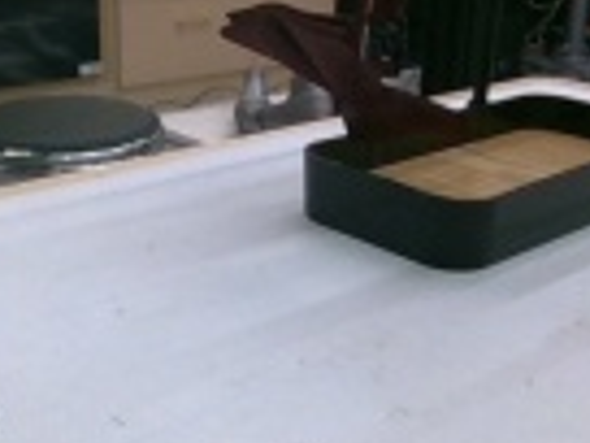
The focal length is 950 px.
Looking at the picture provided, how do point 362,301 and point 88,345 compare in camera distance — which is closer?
point 88,345

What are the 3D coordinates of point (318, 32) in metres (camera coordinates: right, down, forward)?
(0.008, -0.068, 0.343)

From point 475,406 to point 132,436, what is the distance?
0.10m

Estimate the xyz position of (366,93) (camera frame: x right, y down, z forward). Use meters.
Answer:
(0.029, -0.052, 0.389)

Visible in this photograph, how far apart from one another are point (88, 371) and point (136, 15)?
2.83 m

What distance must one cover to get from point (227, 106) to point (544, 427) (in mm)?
2978

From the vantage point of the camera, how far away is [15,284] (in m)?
0.35

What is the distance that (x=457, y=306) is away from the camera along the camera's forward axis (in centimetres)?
35.1

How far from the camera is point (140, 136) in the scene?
1.37 m

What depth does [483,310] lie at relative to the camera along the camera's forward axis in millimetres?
347

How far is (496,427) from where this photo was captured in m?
0.27

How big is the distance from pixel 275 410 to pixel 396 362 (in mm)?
51

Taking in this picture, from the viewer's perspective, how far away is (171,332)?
0.32m

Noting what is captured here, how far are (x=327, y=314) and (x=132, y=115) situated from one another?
1171 millimetres

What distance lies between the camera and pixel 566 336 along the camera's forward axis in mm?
330

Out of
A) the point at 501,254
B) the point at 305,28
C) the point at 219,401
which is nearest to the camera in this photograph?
the point at 219,401

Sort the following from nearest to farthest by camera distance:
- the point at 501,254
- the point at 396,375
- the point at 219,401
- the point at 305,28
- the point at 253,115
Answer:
the point at 219,401
the point at 396,375
the point at 305,28
the point at 501,254
the point at 253,115

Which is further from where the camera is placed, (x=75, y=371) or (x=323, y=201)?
(x=323, y=201)

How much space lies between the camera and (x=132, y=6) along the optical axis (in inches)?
117.33

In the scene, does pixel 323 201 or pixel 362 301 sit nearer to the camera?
pixel 362 301

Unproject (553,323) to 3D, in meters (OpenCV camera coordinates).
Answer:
(0.091, 0.036, 0.340)

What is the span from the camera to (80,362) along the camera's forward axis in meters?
0.30

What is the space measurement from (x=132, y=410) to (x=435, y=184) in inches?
8.76
